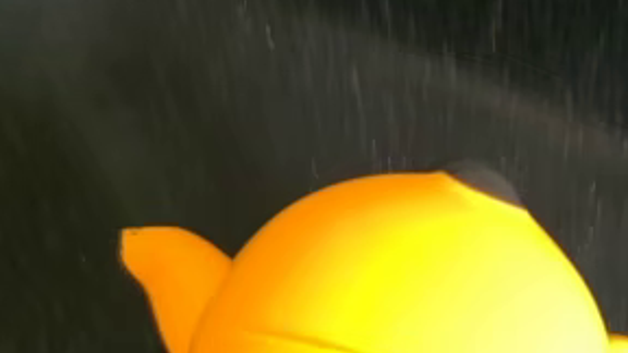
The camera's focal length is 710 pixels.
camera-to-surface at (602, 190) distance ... 0.231 m
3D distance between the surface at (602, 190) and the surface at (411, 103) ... 0.070 m
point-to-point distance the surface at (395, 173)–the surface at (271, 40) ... 0.059 m
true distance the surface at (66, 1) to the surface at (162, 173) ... 0.064 m
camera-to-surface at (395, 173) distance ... 0.225 m
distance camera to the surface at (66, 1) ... 0.231 m
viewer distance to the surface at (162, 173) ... 0.217 m
